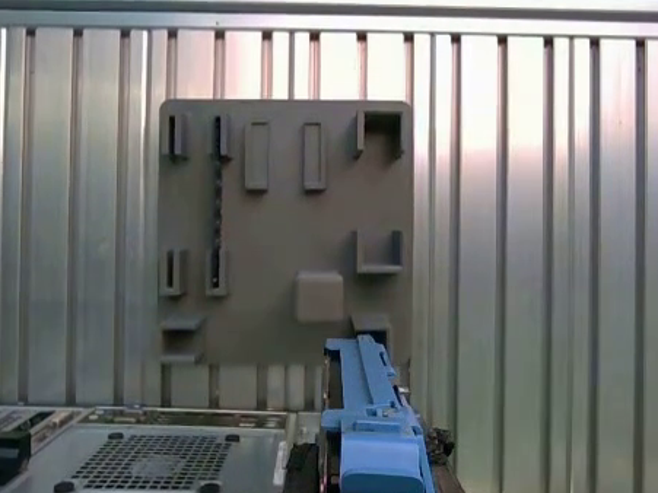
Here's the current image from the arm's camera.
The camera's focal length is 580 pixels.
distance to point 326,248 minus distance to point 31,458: 10.7 centimetres
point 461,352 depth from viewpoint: 48.4 centimetres
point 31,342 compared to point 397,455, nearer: point 397,455
